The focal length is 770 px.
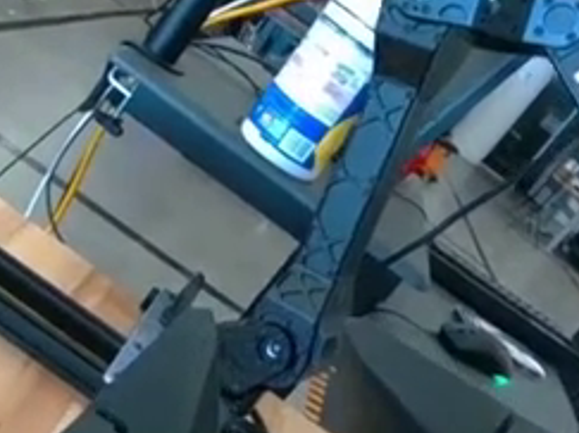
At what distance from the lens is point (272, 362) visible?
21.55 inches

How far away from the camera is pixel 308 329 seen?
542 mm

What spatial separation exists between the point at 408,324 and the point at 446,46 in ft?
1.697

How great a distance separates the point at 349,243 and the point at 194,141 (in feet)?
1.270

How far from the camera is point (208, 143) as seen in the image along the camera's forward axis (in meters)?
0.876

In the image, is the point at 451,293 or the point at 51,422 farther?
the point at 451,293

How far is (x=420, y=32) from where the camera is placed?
20.28 inches

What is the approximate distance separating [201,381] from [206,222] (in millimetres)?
3181

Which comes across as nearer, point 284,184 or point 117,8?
point 284,184

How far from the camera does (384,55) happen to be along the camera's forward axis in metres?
0.533

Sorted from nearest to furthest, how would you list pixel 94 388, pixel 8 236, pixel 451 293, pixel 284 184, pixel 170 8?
pixel 94 388 → pixel 8 236 → pixel 284 184 → pixel 170 8 → pixel 451 293

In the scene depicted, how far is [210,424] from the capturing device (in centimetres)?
8.2

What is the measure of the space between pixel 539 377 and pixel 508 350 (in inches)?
3.33

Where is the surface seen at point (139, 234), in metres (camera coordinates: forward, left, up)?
(2.780, 0.552, -0.065)

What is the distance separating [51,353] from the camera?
57.6cm

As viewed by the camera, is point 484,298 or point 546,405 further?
point 484,298

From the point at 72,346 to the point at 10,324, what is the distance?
0.169 ft

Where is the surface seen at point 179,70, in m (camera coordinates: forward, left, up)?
(0.954, 0.138, 0.183)

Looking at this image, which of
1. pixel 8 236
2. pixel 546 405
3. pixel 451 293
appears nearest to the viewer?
pixel 8 236

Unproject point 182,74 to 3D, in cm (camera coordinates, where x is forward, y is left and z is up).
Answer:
(95.2, 13.5, 17.6)

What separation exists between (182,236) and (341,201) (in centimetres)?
247.6

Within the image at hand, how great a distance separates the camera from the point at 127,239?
2702 mm

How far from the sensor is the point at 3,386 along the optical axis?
53.0 centimetres
